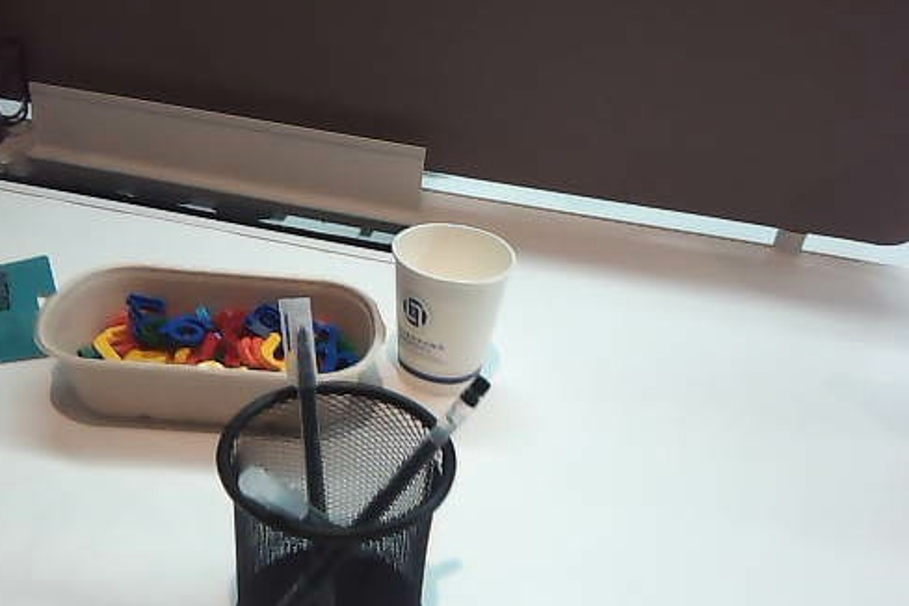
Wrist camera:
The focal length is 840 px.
Exceeds 3 cm in width: the paper cup? Answer yes or no.

Yes.

From the image, estimate how long the paper cup really is.

9.7 cm.

Depth comparison between the pen container at (328, 601) and the paper cup: which is farther?

The paper cup.

